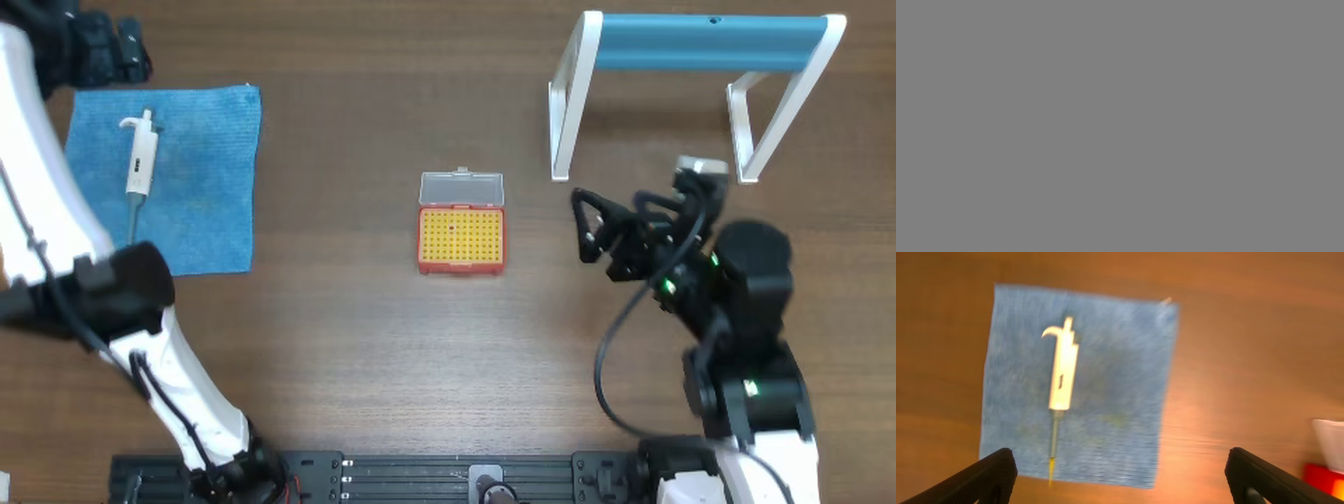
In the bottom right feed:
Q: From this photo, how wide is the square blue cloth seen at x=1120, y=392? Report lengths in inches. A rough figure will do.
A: 11
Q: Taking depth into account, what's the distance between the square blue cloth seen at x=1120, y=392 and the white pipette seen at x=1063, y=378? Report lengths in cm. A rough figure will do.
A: 9
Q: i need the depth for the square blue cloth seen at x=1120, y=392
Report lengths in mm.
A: 365
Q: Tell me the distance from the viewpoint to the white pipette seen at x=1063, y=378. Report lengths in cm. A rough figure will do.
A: 34
